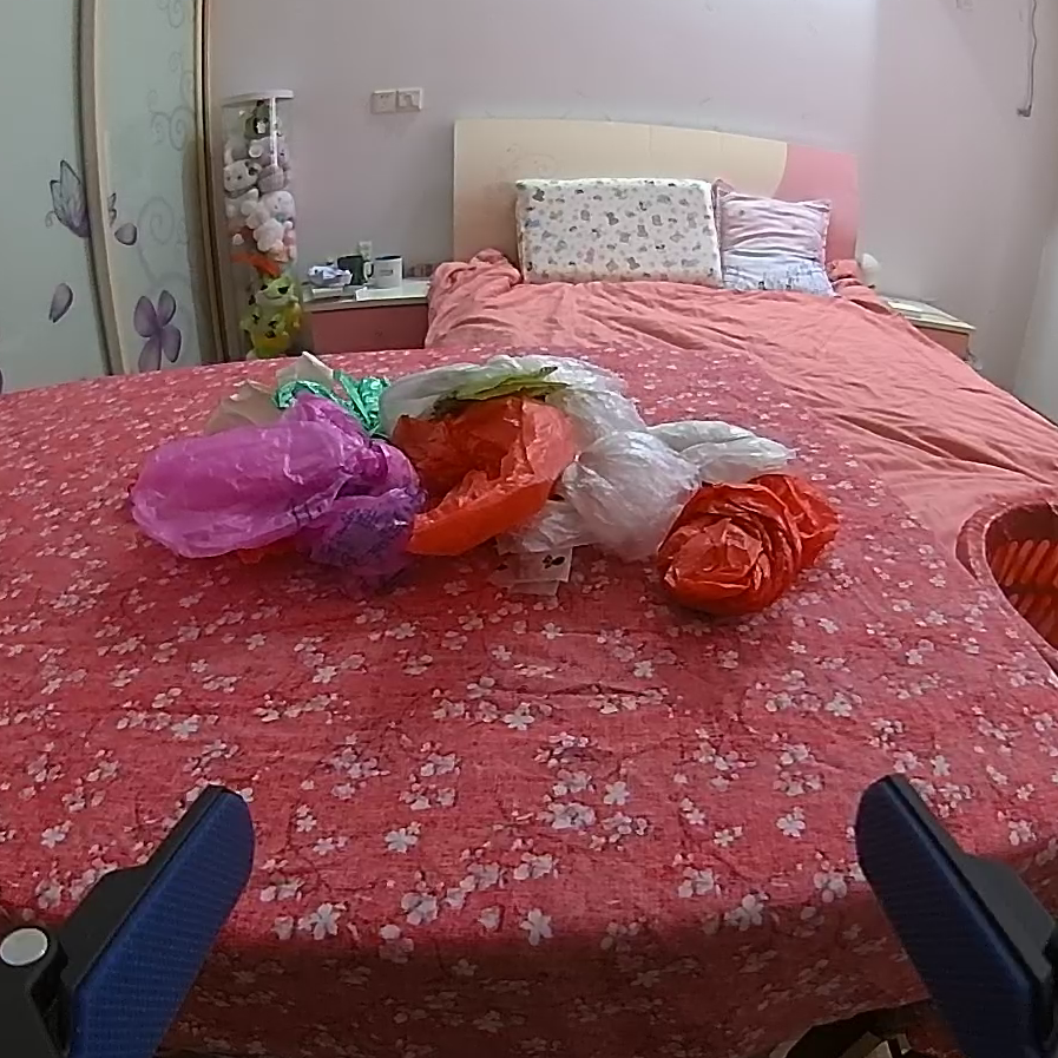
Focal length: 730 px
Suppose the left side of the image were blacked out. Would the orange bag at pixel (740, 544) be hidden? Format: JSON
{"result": "no"}

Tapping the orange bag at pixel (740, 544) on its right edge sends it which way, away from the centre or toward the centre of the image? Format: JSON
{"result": "toward the centre"}

